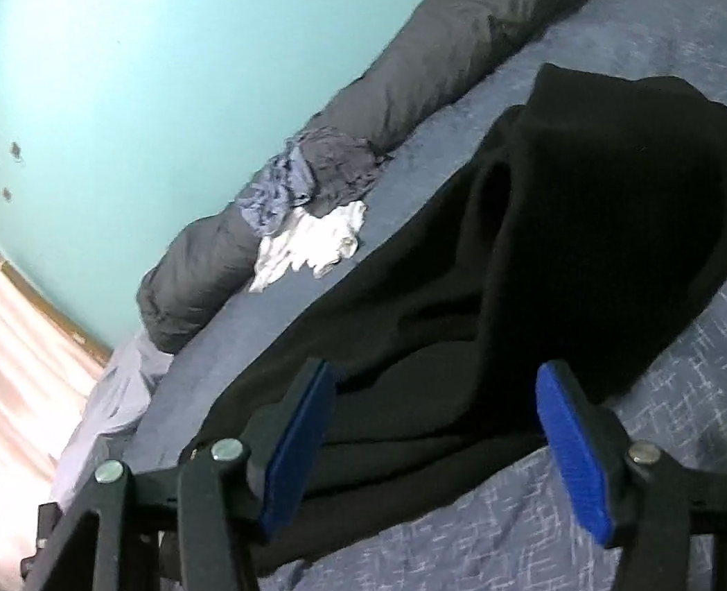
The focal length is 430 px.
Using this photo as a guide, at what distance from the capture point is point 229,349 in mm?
913

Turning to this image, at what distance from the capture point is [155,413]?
1088 mm

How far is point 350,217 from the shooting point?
793mm

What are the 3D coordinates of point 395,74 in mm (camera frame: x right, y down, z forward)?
(57, -484, 852)

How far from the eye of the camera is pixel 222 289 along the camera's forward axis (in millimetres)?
1169

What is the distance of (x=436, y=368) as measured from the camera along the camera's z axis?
270 millimetres

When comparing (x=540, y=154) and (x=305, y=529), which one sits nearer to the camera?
(x=540, y=154)

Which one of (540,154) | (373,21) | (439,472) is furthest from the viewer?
(373,21)

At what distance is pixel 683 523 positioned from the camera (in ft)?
0.156

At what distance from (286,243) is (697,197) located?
864 mm

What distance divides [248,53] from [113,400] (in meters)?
1.265

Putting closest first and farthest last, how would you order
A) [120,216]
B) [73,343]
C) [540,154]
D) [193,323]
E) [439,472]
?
[540,154] < [439,472] < [193,323] < [120,216] < [73,343]

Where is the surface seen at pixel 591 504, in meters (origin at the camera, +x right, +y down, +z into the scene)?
(0.041, 0.041, 0.065)

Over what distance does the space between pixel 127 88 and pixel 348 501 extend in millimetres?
1517

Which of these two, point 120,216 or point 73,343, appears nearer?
point 120,216

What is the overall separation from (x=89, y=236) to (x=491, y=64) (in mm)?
1710

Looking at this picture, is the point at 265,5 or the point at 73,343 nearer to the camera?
the point at 265,5

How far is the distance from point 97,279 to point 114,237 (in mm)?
294

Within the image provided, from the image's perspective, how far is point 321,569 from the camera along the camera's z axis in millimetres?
277

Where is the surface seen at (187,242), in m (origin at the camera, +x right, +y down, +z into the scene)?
(-0.567, -0.156, 1.277)

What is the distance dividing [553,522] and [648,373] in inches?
3.59

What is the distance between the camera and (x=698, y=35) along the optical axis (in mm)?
286

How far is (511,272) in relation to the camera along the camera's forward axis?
16.7cm
